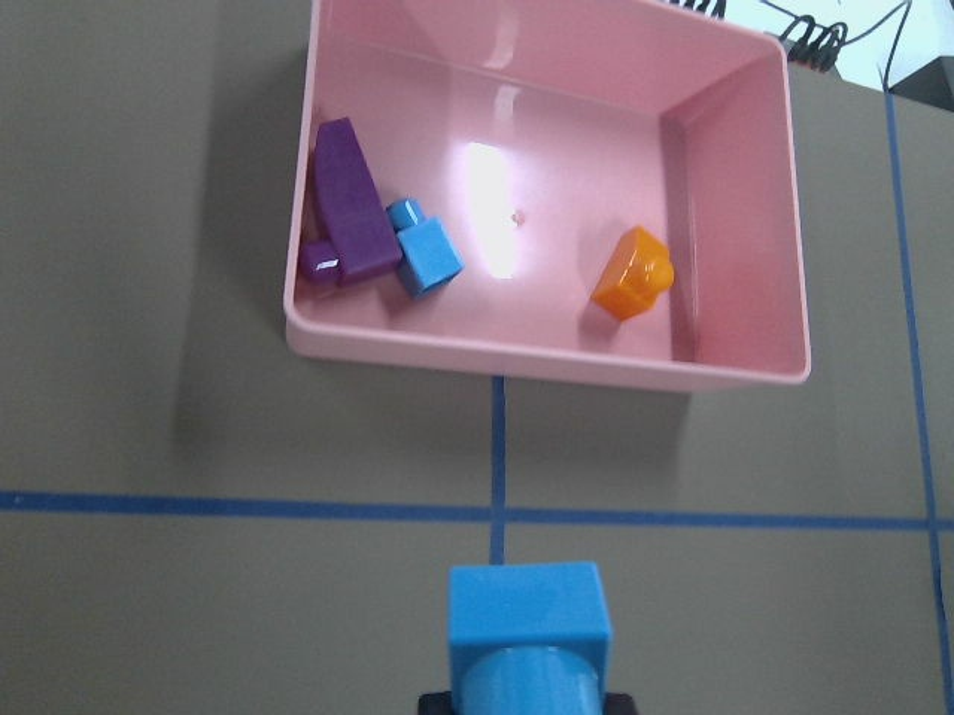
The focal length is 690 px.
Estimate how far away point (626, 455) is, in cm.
49.7
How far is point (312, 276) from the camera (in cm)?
41.8
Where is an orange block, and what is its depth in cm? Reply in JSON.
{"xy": [637, 274], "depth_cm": 47.3}
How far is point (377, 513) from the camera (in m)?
0.429
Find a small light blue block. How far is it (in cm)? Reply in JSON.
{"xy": [541, 604], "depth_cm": 15.8}
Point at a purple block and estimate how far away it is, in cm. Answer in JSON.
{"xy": [352, 215], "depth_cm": 42.4}
